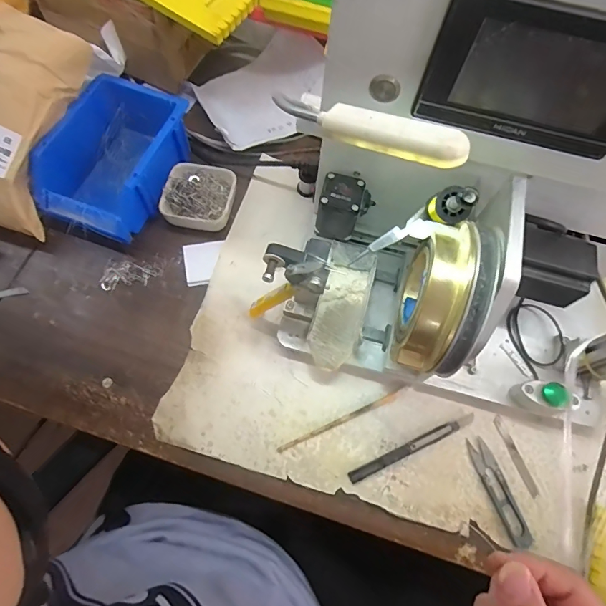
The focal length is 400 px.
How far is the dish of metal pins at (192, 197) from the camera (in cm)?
50.4
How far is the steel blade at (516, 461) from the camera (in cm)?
42.1
